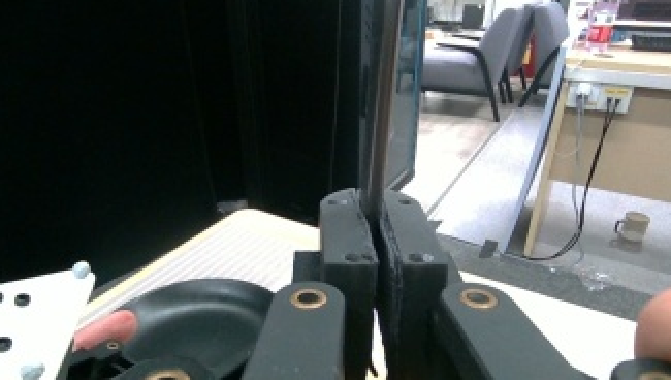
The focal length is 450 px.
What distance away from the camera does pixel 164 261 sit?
0.58 m

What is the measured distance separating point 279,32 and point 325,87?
0.763 ft

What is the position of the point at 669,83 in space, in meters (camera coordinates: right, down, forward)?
(0.954, -0.303, 1.292)

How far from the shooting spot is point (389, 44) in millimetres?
84

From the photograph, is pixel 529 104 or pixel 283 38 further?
pixel 529 104

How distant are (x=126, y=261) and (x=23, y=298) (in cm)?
137.0

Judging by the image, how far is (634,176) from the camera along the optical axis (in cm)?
144.2

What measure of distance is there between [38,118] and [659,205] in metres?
2.46

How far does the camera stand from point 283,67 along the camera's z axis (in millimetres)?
1501

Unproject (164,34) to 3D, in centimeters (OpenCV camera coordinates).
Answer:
(-49.5, -45.0, 129.2)

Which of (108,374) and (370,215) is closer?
(370,215)

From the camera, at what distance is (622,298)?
1498mm

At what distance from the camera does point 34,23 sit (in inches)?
38.95

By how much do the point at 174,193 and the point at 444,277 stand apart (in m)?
1.49

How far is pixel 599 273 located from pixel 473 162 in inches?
43.08

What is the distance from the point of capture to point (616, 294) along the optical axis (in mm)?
1520

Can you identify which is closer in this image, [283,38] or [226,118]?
[283,38]

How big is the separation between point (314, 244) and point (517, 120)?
303.6 cm

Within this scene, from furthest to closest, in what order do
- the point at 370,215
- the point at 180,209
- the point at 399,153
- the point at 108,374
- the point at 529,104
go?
the point at 529,104 > the point at 399,153 > the point at 180,209 > the point at 108,374 > the point at 370,215

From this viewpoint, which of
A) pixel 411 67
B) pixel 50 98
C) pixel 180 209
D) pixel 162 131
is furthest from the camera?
pixel 411 67

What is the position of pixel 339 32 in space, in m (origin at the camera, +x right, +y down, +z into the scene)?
(0.012, -0.474, 1.357)

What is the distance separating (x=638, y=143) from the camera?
139.9 centimetres

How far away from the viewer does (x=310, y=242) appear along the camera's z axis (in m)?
0.62
